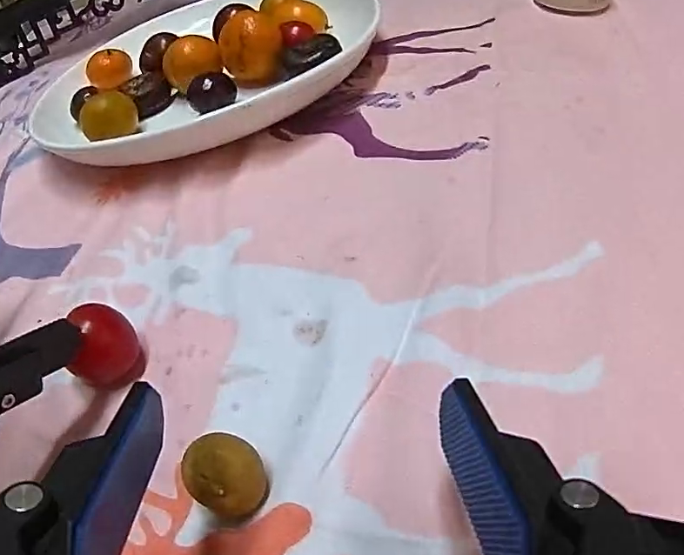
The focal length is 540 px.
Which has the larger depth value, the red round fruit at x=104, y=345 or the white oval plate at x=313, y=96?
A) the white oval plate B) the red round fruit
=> A
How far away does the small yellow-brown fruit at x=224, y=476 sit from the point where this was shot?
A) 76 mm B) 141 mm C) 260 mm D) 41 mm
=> B
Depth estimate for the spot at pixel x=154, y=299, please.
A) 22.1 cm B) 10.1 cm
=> A
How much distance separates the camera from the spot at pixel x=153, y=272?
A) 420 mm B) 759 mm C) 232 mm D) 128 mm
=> C
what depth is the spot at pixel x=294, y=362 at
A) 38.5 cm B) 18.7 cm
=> B
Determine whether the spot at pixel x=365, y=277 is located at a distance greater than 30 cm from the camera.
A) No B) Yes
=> A
